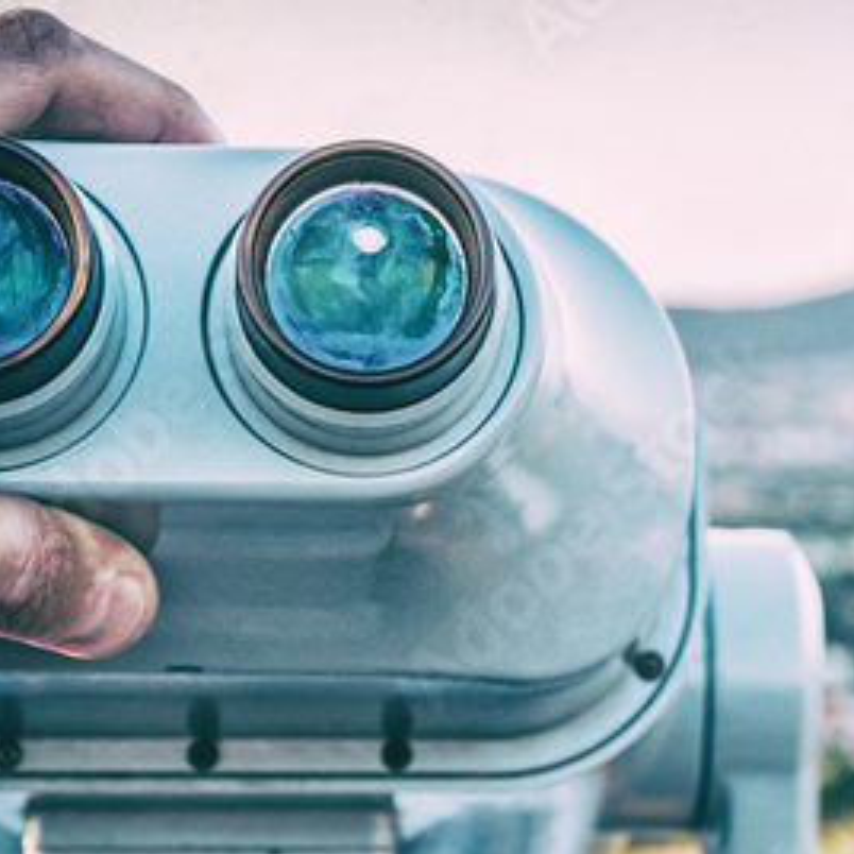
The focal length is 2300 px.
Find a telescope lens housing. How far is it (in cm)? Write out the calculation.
Position in the image: (364, 278)
Endpoints: (355, 144), (374, 409)
Span in pixels = sqrt((374 - 355)^2 + (409 - 144)^2) = 266 px
Physical span: about 4.2 cm
Depth = focal length * physical span / span in pixels = 2300 * 4.2 / 266 = 36.3 cm
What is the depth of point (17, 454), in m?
0.377
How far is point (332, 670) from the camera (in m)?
0.408
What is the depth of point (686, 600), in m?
0.458
